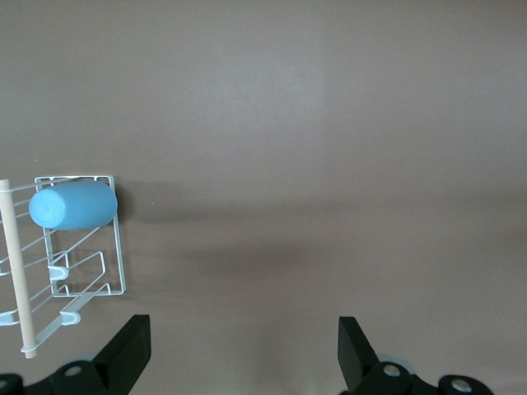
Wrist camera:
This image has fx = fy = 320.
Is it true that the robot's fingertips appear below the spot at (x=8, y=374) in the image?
no
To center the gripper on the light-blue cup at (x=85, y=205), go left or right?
left
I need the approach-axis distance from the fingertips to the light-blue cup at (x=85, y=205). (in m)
0.303m
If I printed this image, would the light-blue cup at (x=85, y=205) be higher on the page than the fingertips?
yes
